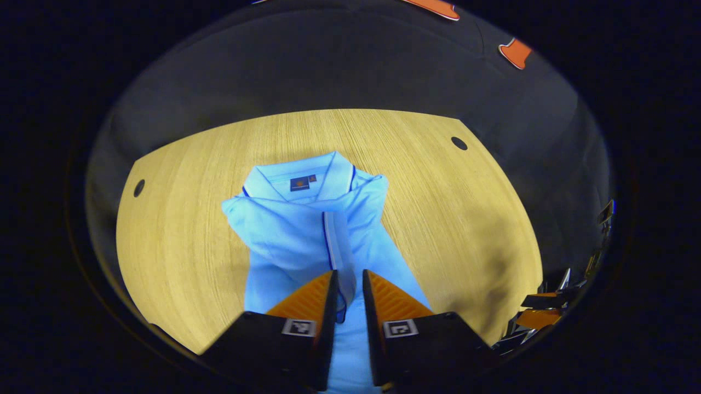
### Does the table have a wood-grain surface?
Yes, the table has a light wood-grain surface.

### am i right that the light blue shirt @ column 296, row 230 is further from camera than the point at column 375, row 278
yes

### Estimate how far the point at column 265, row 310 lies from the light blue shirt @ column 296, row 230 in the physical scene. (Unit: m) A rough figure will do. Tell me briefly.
About 0.13 m apart.

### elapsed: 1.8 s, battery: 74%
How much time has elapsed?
The elapsed time is 1.8 s.

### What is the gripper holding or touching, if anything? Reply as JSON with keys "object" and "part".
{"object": "light blue shirt", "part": "striped sleeve edge"}

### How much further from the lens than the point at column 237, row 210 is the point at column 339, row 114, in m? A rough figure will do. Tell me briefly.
by 0.18 m

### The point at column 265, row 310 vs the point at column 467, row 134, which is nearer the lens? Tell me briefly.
The point at column 265, row 310.

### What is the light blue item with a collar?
A polo shirt

